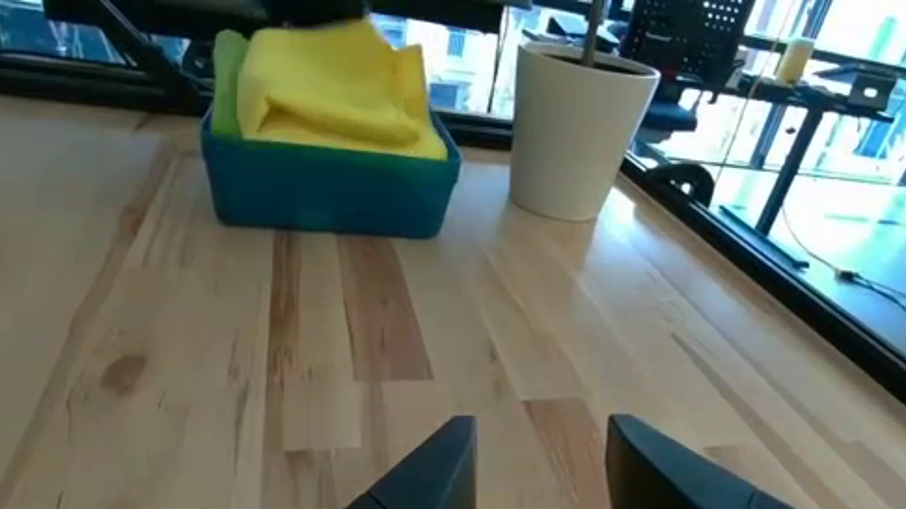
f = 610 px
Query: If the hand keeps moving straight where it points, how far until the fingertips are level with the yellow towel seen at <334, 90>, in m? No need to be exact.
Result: 0.37 m
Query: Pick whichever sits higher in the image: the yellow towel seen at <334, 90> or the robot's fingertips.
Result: the yellow towel seen at <334, 90>
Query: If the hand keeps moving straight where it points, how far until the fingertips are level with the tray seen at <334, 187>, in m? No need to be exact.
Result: 0.35 m
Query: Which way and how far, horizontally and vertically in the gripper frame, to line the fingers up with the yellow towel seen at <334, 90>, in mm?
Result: 122 mm to the left, 69 mm up
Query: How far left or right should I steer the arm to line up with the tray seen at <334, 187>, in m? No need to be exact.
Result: 0.12 m to the left
